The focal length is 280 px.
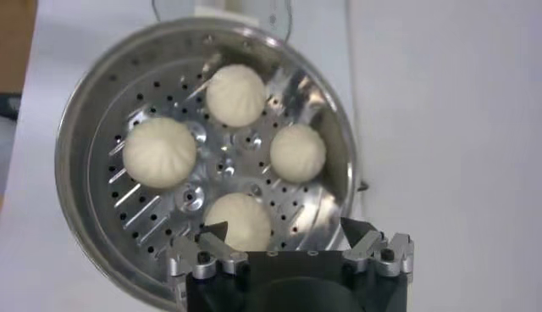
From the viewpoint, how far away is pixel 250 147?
360 millimetres

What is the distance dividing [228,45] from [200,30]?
0.150 ft

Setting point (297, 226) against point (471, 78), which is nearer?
point (297, 226)

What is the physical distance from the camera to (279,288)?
0.134 meters

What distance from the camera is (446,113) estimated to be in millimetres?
478

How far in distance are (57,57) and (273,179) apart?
39.9 cm

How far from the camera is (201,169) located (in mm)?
335

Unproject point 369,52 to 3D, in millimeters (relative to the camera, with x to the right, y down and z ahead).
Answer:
(213, -240, 611)

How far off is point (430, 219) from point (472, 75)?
25.8 centimetres

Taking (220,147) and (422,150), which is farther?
(422,150)

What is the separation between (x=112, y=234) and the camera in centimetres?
28.4

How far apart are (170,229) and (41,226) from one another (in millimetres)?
226

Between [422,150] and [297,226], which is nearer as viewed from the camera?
[297,226]

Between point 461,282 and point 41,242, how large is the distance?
630mm

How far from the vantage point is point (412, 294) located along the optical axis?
457 mm

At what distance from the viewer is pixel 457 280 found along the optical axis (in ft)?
1.457

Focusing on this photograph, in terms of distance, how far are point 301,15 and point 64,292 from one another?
0.654 meters

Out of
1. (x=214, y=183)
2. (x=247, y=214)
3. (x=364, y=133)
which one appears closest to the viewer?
(x=247, y=214)

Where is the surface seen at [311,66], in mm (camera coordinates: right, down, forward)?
(46, -114, 337)

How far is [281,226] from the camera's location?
35.4 cm

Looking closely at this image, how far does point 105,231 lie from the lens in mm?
281

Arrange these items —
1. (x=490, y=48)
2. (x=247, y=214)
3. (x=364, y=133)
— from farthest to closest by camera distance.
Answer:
(x=364, y=133) > (x=490, y=48) > (x=247, y=214)

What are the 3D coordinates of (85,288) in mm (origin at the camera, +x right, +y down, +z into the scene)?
(-264, 179, 390)
